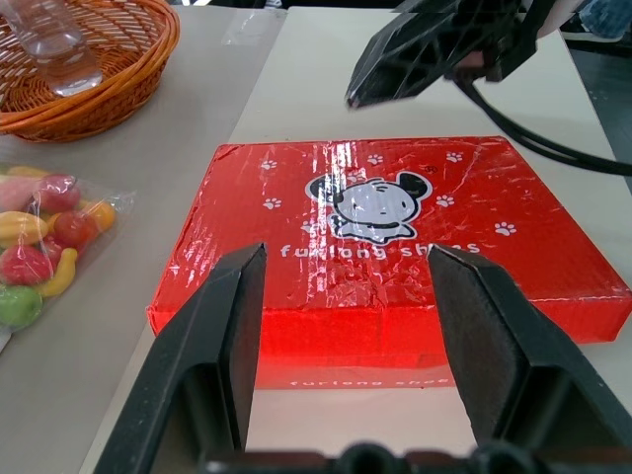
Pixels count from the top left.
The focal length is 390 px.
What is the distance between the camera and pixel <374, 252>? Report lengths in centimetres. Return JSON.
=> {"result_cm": 19.4}
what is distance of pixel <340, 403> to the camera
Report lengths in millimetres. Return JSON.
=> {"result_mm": 227}
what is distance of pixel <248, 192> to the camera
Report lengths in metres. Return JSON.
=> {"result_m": 0.235}
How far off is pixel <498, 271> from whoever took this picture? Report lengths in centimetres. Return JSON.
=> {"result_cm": 7.8}
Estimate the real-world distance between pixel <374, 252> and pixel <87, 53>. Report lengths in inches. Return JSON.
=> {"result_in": 16.2}
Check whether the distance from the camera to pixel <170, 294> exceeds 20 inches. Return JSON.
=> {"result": false}
